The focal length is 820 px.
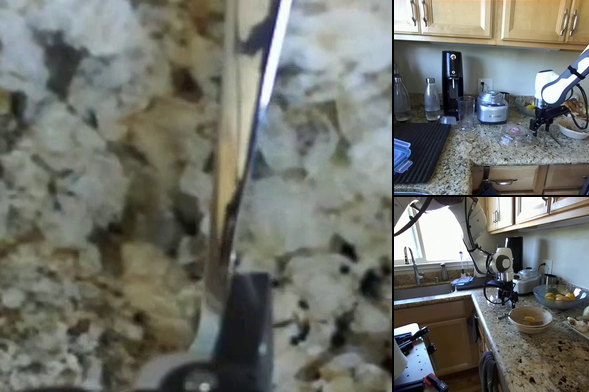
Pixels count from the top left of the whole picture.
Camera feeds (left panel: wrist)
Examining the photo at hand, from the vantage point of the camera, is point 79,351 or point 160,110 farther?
point 79,351

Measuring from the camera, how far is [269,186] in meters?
0.18

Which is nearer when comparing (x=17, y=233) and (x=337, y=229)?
(x=337, y=229)

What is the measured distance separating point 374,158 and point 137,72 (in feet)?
0.17

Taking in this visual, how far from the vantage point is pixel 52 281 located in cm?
19.9

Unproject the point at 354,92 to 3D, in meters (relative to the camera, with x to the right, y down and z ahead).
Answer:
(0.033, -0.022, 0.167)

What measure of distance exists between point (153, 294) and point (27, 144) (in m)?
0.04

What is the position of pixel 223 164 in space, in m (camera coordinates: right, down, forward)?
(0.006, -0.007, 0.179)

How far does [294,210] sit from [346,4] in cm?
4.5

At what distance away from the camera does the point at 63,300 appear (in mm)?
200

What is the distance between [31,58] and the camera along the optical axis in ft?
0.60

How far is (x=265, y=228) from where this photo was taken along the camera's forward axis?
0.595 feet

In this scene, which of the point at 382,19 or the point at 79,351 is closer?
the point at 382,19

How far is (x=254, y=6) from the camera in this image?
0.546 ft

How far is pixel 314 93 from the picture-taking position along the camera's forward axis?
0.17 m

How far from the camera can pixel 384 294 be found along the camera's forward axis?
7.02 inches

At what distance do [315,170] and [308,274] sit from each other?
0.080ft

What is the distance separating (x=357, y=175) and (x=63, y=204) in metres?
0.07

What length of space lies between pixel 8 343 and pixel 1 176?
42 mm

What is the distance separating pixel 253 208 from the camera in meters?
0.18

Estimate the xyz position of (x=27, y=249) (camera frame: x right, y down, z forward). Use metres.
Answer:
(-0.038, 0.013, 0.198)
